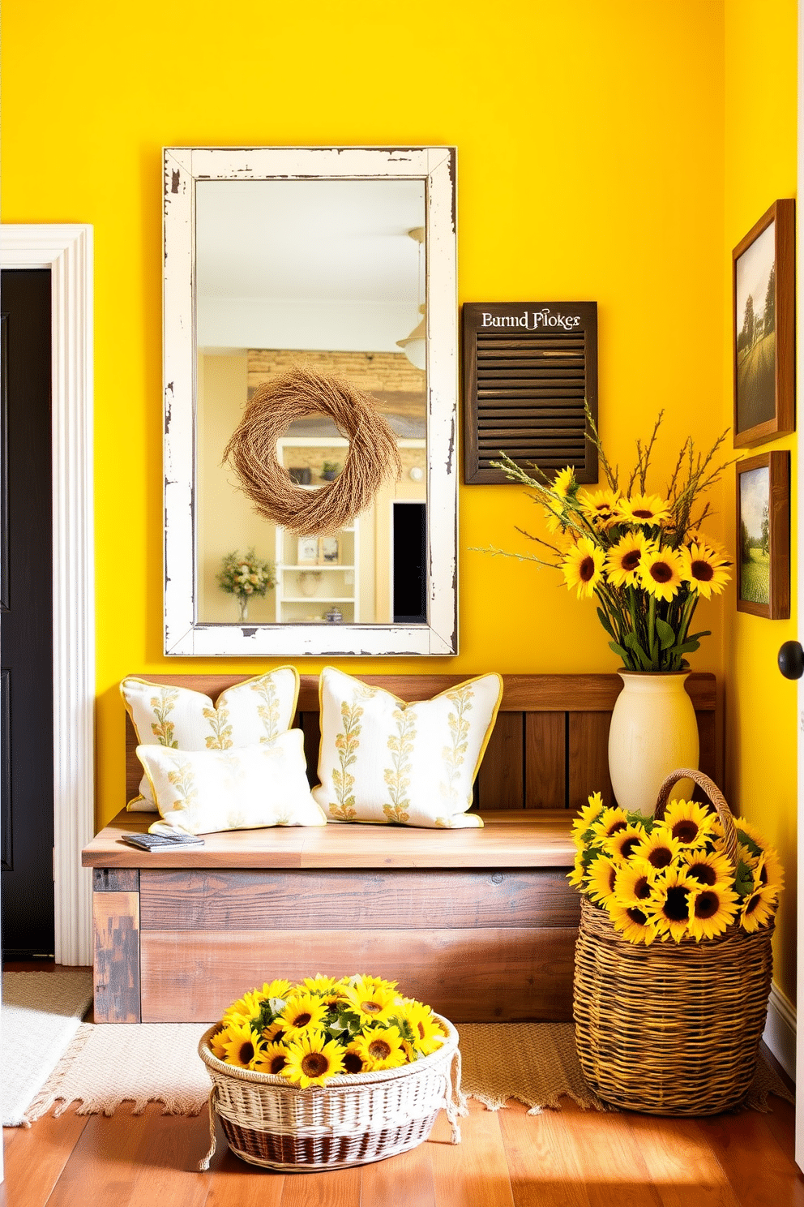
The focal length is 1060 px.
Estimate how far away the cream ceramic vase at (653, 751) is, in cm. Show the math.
Opposite edges: (646, 672), (646, 815)
True size ~ 36.0 cm
Apparent size = 815 - 672 = 143 px
Depth = focal length * true size / apparent size = 1060 * 36.0 / 143 = 266.9 cm
